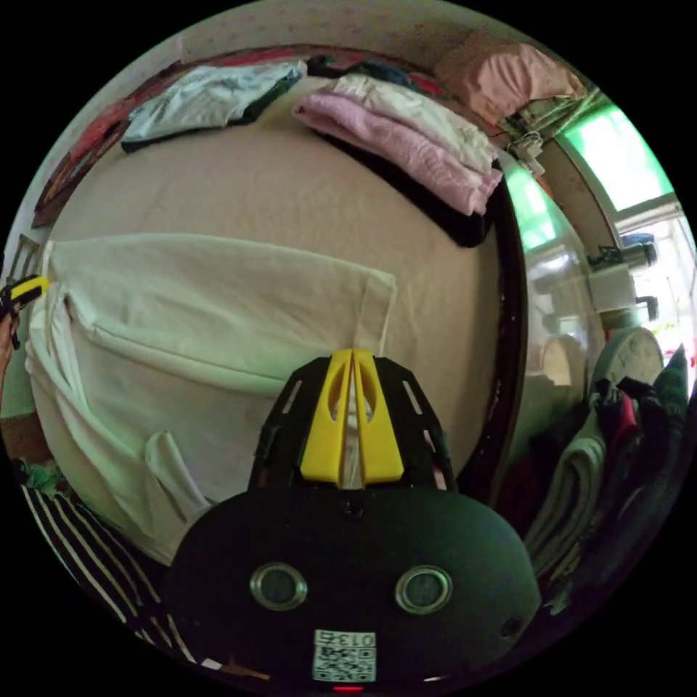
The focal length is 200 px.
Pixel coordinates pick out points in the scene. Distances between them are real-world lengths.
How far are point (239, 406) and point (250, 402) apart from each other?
10 mm

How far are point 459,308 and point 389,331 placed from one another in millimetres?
94

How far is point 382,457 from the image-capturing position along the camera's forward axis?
63 mm

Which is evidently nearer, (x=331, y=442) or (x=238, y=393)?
(x=331, y=442)

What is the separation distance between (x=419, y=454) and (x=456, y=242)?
0.25m

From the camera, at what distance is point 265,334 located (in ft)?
0.53

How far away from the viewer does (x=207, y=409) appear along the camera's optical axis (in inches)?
5.75

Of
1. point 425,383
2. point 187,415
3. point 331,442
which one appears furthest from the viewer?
point 425,383

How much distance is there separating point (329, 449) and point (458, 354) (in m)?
0.19

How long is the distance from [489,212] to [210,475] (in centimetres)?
45.9

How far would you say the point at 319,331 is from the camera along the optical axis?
0.17m

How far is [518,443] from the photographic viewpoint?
16.5 cm

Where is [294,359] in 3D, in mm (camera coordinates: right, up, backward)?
(-47, -2, -165)

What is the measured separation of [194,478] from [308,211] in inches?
11.17

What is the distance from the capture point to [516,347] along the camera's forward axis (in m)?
0.19

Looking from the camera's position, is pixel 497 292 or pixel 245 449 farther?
pixel 497 292

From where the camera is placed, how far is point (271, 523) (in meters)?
0.04

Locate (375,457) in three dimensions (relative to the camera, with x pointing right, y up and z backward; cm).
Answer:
(0.8, -3.4, -6.3)

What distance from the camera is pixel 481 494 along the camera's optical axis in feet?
0.58

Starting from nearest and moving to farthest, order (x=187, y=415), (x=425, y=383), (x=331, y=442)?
1. (x=331, y=442)
2. (x=187, y=415)
3. (x=425, y=383)

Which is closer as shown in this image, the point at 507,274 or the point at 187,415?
the point at 187,415

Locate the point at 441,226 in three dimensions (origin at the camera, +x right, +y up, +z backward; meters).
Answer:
(0.110, 0.156, -0.203)

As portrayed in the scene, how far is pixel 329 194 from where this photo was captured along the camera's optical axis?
17.7 cm
